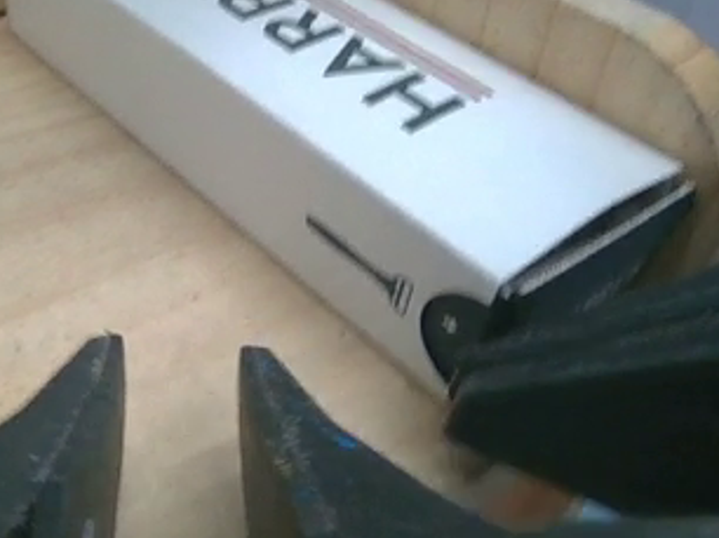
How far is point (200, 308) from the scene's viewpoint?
7.15 inches

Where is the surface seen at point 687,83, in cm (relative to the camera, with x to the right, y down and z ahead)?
(5.9, -3.4, 18.2)

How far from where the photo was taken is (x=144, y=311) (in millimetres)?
179

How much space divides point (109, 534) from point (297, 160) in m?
0.080

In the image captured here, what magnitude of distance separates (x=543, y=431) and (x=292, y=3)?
110mm

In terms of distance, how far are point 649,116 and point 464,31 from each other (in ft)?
0.148

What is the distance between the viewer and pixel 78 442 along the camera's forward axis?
0.315 ft

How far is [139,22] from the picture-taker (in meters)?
0.196

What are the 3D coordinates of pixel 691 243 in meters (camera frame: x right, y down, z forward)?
(0.063, -0.005, 0.192)

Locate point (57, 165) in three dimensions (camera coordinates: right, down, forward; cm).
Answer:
(-7.0, -2.4, 20.7)

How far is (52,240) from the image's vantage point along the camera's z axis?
188mm

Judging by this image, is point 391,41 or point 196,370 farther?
point 391,41

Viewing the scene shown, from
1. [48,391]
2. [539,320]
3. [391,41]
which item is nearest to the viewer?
[48,391]

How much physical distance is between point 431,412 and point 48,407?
0.084 metres

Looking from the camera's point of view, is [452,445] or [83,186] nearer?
[452,445]

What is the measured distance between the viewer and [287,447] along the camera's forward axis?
0.098m

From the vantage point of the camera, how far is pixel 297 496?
85 mm

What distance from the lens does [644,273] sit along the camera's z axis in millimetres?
199

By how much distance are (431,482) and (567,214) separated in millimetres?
51

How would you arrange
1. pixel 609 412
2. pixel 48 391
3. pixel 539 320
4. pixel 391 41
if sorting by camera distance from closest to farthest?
pixel 48 391
pixel 609 412
pixel 539 320
pixel 391 41

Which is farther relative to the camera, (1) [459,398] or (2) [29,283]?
(2) [29,283]

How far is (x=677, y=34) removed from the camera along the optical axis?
0.188 meters
